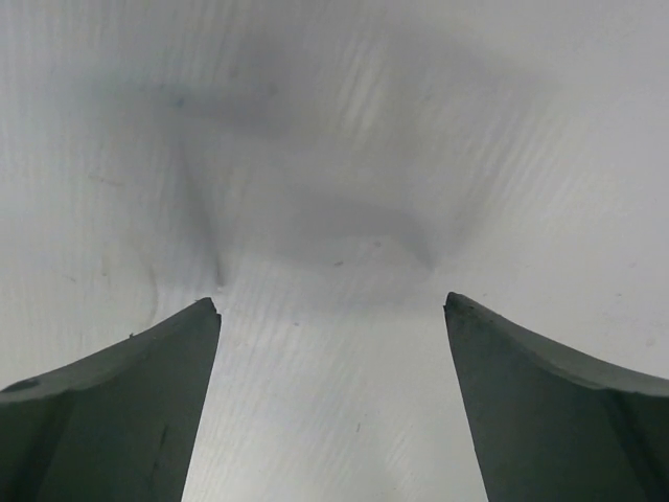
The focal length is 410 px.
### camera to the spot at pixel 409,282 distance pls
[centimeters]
16.3

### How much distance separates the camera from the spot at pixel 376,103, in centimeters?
12.6

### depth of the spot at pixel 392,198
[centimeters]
14.3

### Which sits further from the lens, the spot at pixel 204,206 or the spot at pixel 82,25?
spot at pixel 204,206

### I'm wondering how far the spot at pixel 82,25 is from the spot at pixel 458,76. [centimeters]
10.7

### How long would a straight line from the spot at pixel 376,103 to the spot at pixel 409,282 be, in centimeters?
7.1

